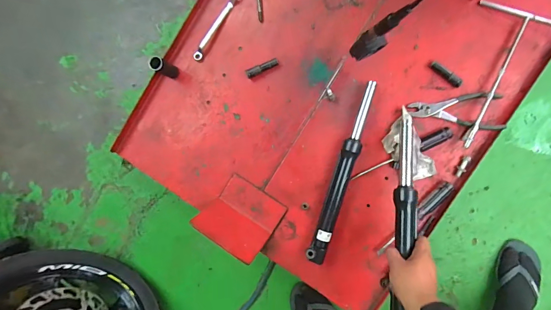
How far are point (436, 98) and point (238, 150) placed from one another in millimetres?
467

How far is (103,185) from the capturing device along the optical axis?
1.012 meters

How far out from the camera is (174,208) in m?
0.942

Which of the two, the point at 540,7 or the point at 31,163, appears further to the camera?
the point at 31,163

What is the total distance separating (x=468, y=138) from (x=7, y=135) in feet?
4.546

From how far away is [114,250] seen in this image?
3.304ft

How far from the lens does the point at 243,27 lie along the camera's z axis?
766 mm

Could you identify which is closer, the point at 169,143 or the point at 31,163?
the point at 169,143

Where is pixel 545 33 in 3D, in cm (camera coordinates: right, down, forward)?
(57.6, -25.9, 63.9)

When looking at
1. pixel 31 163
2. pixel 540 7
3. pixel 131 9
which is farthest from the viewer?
pixel 31 163

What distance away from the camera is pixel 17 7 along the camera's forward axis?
3.923ft

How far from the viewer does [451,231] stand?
31.58 inches

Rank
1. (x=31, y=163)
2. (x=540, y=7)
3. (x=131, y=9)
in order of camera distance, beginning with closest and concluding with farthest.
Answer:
(x=540, y=7) → (x=131, y=9) → (x=31, y=163)

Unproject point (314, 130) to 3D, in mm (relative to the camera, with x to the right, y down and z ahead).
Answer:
(92, -57, 728)

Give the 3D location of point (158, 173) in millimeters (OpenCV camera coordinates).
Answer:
(-285, 46, 790)

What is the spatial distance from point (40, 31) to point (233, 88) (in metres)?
0.917

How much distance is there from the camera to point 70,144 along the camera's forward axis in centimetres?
108.2

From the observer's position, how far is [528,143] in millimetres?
786

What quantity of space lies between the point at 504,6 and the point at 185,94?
2.438 feet

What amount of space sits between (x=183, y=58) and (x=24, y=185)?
2.538 feet

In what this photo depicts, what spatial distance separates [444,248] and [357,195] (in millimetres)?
318

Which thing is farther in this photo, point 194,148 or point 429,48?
point 194,148

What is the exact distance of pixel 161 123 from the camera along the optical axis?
790 millimetres
